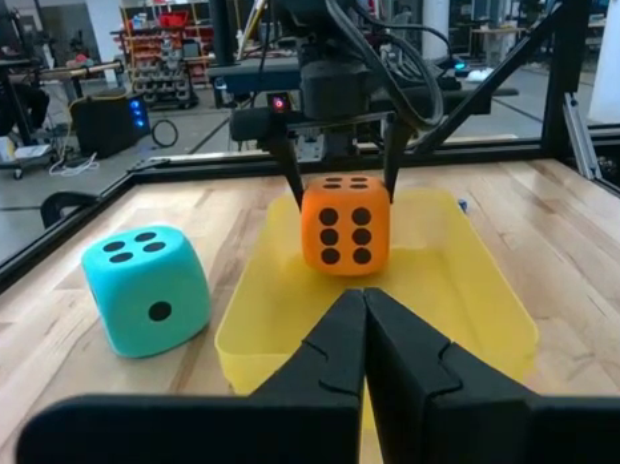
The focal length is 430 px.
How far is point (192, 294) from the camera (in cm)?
34.8
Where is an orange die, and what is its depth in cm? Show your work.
Position in the image: (345, 224)
Edges: (301, 225), (390, 225)
Apparent size = 390 - 301 = 89 px
True size ≈ 8.1 cm
Depth = focal length * true size / apparent size = 430 * 8.1 / 89 = 39.1 cm
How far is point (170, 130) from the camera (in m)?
4.930
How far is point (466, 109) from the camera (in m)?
0.713
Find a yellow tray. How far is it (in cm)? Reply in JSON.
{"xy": [479, 305], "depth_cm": 34.3}
